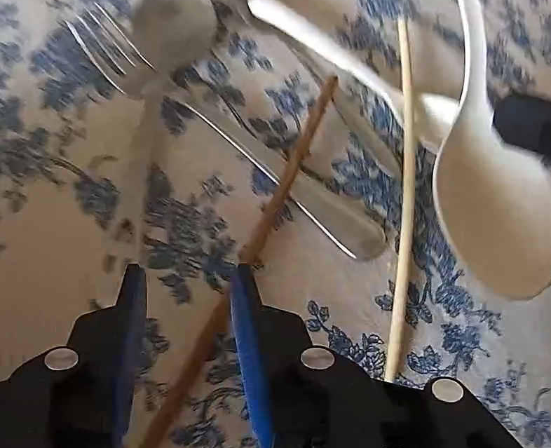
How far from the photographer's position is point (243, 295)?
106 mm

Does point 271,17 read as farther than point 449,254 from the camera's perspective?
Yes

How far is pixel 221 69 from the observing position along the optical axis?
0.663 ft

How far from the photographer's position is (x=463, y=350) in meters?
0.169

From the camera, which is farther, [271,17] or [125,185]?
[271,17]

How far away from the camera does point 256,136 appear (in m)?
0.191

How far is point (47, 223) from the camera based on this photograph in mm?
158

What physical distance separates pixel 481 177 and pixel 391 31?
142mm

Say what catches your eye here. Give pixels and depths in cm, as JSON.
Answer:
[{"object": "dark wooden chopstick", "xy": [268, 221], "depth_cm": 17.6}, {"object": "fork", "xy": [114, 58], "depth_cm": 19.5}, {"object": "pale chopstick", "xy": [408, 184], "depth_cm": 19.3}, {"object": "metal spoon", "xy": [173, 29], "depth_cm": 19.3}]

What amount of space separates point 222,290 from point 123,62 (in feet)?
0.407

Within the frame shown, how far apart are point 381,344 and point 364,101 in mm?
118

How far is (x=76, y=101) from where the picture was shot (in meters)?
0.182

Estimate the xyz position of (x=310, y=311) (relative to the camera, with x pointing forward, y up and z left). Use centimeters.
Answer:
(16.5, -3.4, -1.4)

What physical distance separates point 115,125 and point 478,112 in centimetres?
15.1

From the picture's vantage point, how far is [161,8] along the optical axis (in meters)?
0.191

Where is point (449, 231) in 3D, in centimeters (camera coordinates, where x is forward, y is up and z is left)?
(11.9, -0.3, -5.1)

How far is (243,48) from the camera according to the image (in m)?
0.210

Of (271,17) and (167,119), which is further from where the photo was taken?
(271,17)
